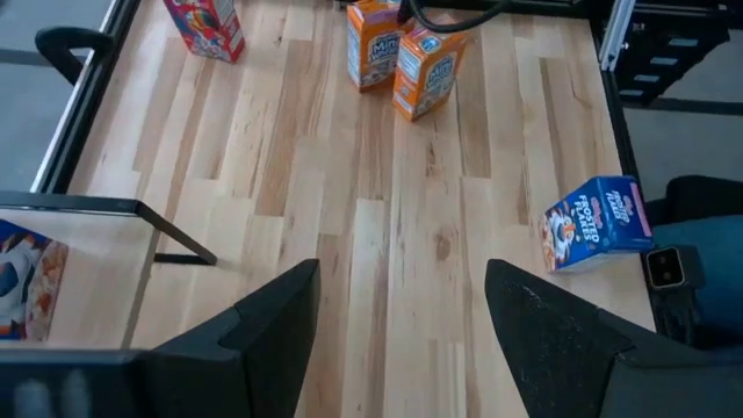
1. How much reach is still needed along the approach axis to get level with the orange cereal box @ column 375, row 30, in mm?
~395 millimetres
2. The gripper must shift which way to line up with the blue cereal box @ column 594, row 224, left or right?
Right
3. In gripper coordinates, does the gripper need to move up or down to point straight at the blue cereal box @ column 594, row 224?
Down
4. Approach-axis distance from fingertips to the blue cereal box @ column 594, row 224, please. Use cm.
~24.9 centimetres
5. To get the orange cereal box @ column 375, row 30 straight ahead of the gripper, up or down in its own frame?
Up
